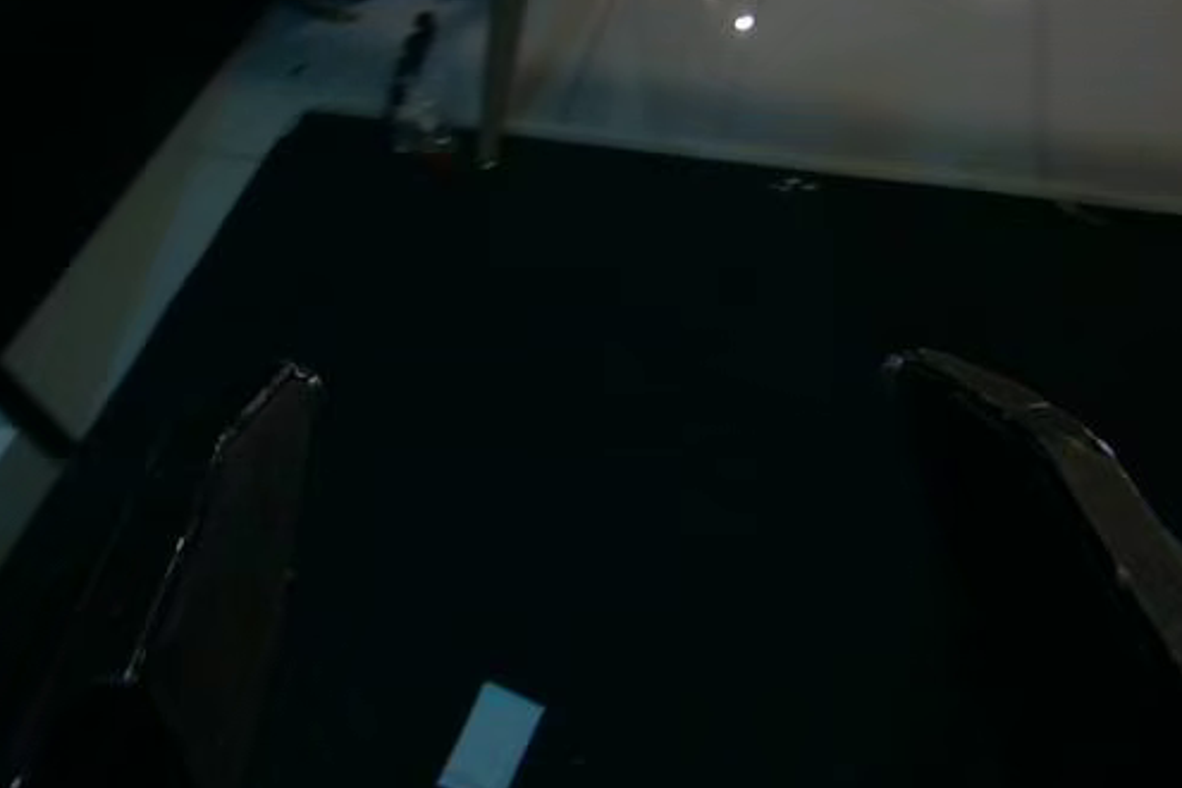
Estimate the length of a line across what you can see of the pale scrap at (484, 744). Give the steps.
Real span ≈ 5.3 cm
Edges: (460, 733), (521, 761)
Apparent span = √((521 − 460)² + (761 − 733)²) = 67 px
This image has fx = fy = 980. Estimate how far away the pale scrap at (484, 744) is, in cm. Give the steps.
Depth = focal length × real span / apparent span = 980 × 5.3 / 67 = 77.5 cm
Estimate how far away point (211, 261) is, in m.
1.135
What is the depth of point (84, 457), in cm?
98.5
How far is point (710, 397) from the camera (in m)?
0.953
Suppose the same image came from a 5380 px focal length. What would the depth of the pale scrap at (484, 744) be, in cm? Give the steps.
Depth = focal length × real span / apparent span = 5380 × 5.3 / 67 = 425.6 cm
